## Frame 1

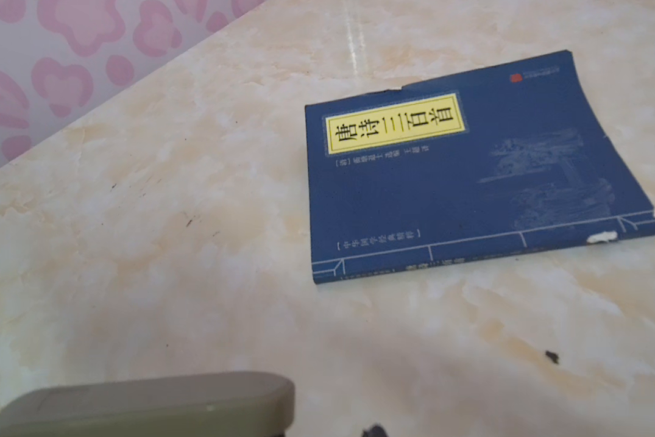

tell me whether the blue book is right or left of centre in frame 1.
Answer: right
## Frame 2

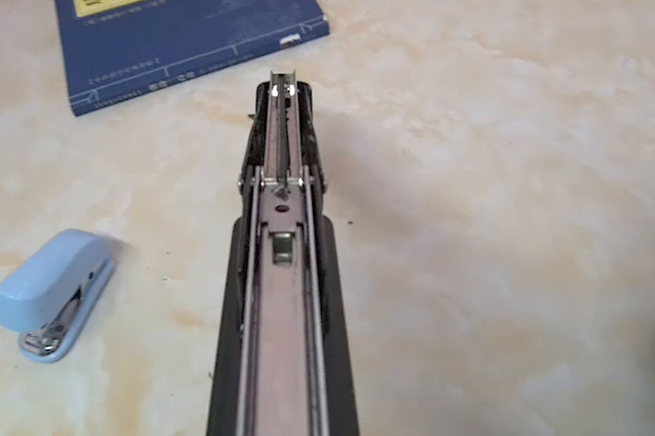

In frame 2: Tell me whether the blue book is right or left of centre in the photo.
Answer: left
